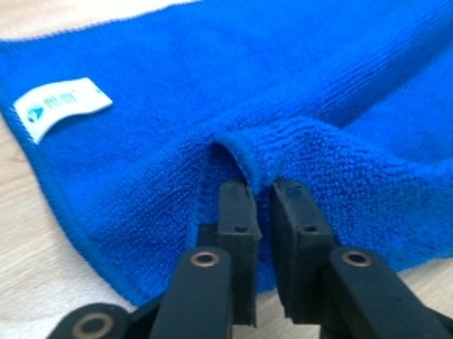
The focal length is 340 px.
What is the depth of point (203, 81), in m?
0.158
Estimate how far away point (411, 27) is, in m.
0.175
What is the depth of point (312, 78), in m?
0.149
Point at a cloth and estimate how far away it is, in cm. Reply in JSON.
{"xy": [330, 156], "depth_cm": 11.1}
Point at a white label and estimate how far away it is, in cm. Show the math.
Location: (61, 103)
Endpoints: (22, 122), (96, 84)
Apparent span = sqrt((96 - 22)^2 + (122 - 84)^2) = 83 px
Actual span: about 3.4 cm
Distance = focal length * actual span / apparent span = 340 * 3.4 / 83 = 13.9 cm
